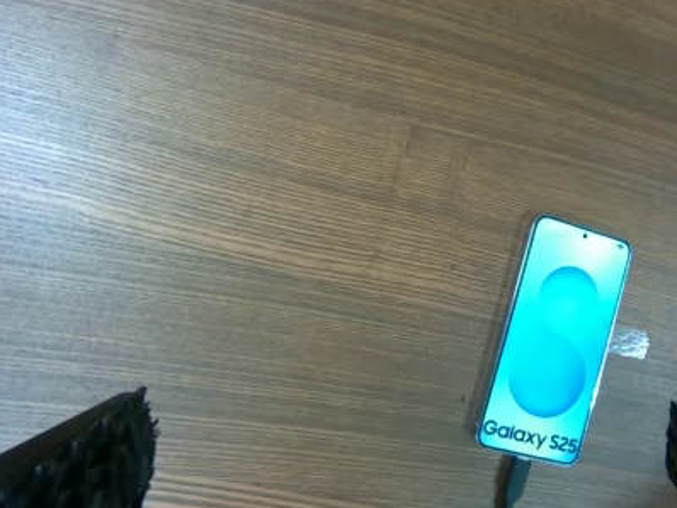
**Question:** Tell me how long the phone at 568,287 is, end to end.
**Answer:** 14.6cm.

**Question:** Please tell me the depth of the phone at 568,287 as seen from the camera.
**Answer:** 34.4cm.

